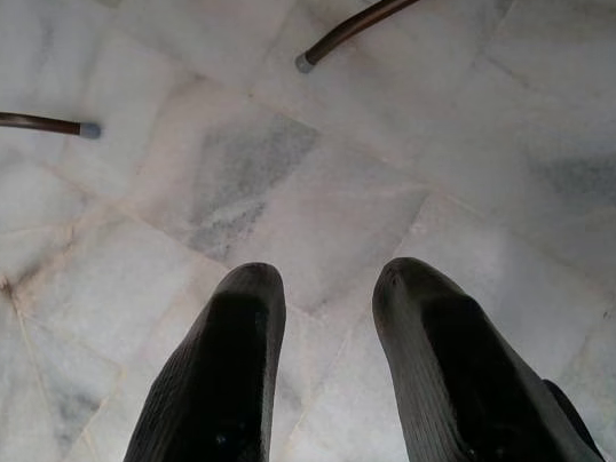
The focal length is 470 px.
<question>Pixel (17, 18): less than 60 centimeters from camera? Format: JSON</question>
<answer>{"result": false}</answer>
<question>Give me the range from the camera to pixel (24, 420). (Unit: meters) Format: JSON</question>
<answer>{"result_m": 0.794}</answer>
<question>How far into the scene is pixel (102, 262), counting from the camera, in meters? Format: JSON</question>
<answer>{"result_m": 0.780}</answer>
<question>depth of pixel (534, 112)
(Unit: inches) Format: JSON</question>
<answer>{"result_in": 25.7}</answer>
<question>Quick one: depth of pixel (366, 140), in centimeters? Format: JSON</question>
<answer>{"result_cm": 69.6}</answer>
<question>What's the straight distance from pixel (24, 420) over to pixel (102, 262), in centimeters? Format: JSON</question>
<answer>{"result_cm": 31.9}</answer>
